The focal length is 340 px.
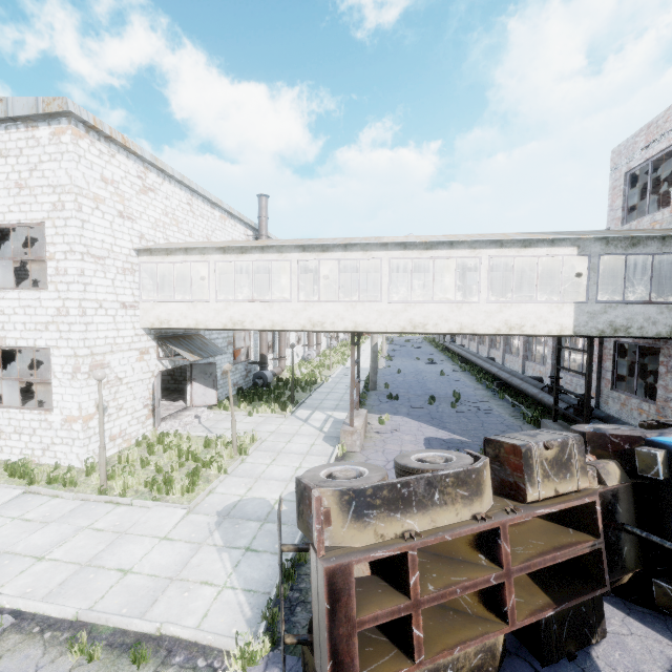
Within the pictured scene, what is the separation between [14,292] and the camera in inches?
433

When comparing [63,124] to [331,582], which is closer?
[331,582]

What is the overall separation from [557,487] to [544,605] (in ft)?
5.33

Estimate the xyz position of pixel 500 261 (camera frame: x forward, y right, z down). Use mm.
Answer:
(14109, 6900, -3108)

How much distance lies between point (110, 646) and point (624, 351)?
19.3 m

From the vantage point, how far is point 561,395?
16484 mm

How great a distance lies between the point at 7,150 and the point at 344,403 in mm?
16969

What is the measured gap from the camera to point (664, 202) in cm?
1452

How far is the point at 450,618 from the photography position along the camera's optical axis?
4.66 meters

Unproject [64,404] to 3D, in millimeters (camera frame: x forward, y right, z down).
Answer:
(10922, -8823, 2236)

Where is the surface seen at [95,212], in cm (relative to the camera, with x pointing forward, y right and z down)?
(1114, -799, -409)

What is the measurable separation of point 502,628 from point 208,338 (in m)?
16.8

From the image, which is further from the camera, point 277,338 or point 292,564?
point 277,338

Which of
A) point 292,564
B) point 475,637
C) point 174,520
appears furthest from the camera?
point 174,520

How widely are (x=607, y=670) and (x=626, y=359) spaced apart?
1394cm

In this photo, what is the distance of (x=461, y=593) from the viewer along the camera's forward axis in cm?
428

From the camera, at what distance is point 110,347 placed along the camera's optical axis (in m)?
11.9

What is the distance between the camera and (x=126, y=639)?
17.1 ft

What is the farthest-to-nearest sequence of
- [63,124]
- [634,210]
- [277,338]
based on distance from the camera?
[277,338], [634,210], [63,124]

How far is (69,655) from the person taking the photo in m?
4.79

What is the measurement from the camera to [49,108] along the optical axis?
10.0 meters

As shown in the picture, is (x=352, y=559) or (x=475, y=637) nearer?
(x=352, y=559)

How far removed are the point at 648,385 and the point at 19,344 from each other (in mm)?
24527
